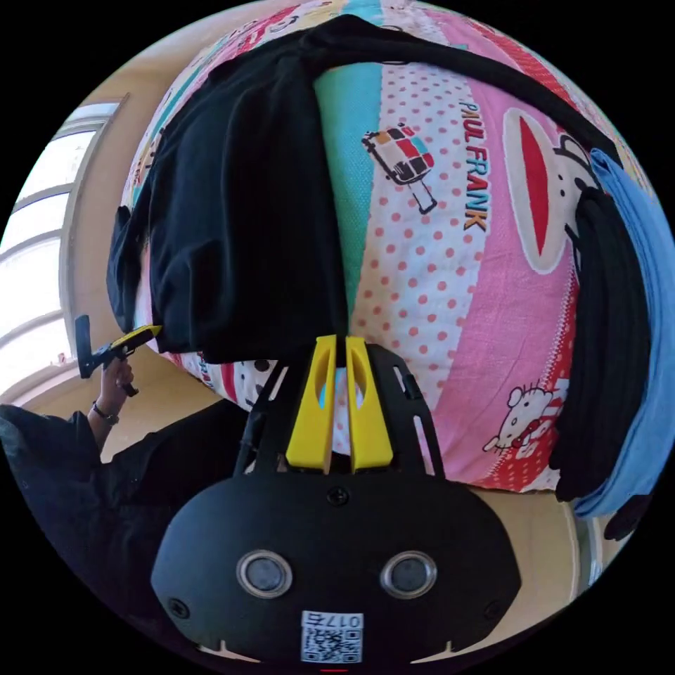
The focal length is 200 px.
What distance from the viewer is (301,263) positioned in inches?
7.14

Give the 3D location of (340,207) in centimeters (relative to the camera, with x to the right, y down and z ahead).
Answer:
(0.4, -13.3, 16.5)

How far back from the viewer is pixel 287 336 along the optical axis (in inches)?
7.89

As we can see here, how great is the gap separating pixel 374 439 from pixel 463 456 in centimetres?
18.2

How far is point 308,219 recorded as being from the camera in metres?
0.170

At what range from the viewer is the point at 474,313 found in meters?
0.145

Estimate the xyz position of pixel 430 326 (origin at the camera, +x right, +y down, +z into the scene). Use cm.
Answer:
(8.4, -1.6, 16.4)

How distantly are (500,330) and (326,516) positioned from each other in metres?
0.186

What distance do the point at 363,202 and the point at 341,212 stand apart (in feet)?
0.079

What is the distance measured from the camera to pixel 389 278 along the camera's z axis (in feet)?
0.554

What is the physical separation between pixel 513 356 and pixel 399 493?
17.3cm

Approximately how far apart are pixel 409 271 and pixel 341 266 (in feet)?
0.204

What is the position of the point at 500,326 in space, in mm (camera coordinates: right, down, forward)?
(144, -16, 137)

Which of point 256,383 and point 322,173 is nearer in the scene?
point 322,173

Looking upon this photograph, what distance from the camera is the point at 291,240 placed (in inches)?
7.05

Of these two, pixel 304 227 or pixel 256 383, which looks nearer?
pixel 304 227

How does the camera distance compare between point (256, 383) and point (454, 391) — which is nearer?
point (454, 391)

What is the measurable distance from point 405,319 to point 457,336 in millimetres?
50

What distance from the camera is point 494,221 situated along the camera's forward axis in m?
0.117

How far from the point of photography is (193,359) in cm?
31.3

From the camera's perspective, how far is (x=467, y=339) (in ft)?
0.497
